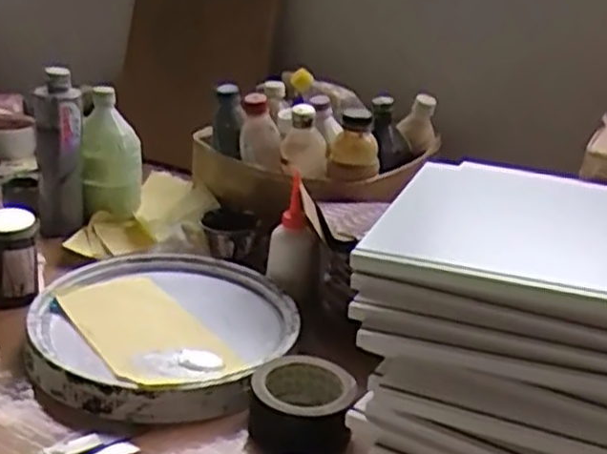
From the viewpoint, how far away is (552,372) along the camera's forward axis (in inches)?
23.45

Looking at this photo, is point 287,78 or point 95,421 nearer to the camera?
point 95,421

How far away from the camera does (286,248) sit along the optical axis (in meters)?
0.872

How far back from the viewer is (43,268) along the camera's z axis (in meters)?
0.920

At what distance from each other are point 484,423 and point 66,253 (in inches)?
21.68

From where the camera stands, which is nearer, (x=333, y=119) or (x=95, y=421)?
(x=95, y=421)

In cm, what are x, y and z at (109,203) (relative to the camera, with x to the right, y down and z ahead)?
(-25.2, -3.0, 97.2)

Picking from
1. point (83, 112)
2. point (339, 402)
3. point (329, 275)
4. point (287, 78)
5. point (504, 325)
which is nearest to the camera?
point (504, 325)

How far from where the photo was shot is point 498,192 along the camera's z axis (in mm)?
812

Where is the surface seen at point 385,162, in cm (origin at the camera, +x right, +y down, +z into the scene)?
(10.1, -8.0, 93.7)

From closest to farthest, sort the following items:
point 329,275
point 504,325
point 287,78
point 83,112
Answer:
1. point 504,325
2. point 329,275
3. point 83,112
4. point 287,78

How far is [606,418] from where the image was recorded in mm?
583

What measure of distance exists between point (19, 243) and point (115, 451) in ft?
0.870

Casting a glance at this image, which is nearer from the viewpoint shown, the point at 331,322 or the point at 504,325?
the point at 504,325

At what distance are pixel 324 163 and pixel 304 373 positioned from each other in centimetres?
32.5

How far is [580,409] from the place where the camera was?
1.931 feet

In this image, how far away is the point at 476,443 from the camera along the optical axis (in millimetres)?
597

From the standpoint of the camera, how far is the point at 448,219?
2.690 ft

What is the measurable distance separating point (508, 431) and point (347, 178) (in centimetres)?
41.2

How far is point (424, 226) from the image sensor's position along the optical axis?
81.1cm

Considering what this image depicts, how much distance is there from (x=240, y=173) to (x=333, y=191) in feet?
0.415

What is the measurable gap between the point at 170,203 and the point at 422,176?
1.322ft

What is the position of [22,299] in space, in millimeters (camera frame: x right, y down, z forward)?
(-301, 78, 801)
